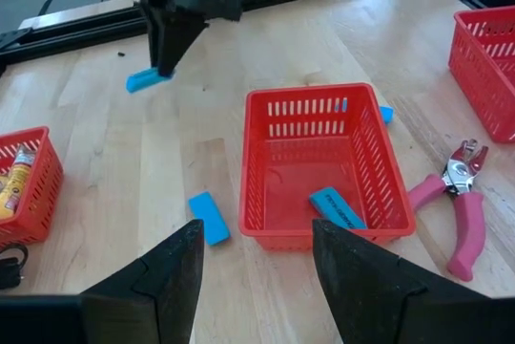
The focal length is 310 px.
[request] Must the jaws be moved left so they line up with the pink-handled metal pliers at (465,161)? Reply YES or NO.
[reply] NO
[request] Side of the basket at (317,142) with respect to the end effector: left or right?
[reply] The answer is right.
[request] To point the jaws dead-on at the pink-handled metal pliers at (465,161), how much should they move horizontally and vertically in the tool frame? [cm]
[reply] Move the gripper 19.7 centimetres right and 2.4 centimetres down.
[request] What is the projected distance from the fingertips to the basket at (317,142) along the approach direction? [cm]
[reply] Still 21.5 centimetres.
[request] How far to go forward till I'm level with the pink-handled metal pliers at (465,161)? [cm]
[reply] 15.9 centimetres along the approach axis.
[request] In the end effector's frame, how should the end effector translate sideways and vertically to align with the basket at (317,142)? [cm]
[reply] Aligning the claw with the basket at (317,142) in the gripper frame takes 8.1 centimetres right and 2.1 centimetres down.
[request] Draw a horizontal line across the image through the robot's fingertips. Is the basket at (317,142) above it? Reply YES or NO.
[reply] YES.
